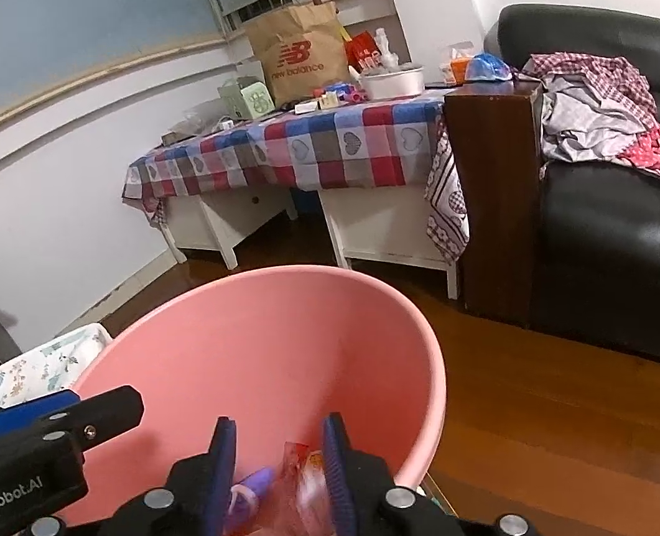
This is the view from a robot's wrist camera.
the surface at (187,26) depth value:
154cm
deeper of the surface at (522,50) and the surface at (589,310):
The surface at (522,50)
range to the surface at (109,456):
19cm
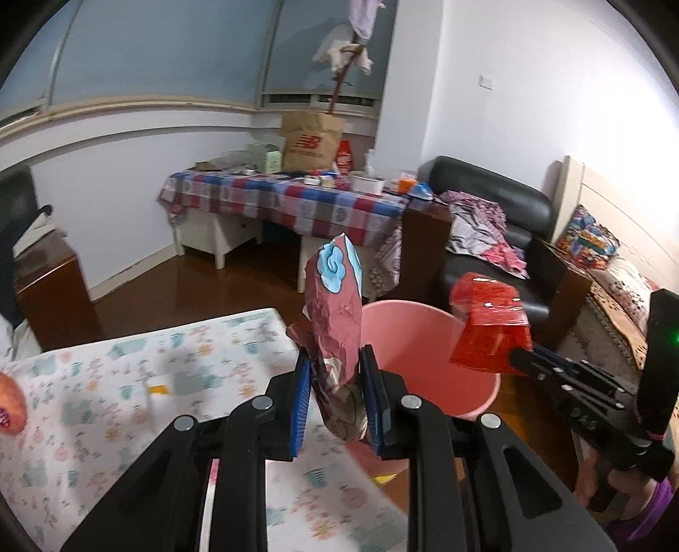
the surface at (187,155) depth value:
125cm
deeper of the surface at (346,166) and the surface at (347,195):
The surface at (346,166)
range to the surface at (402,91):
116cm
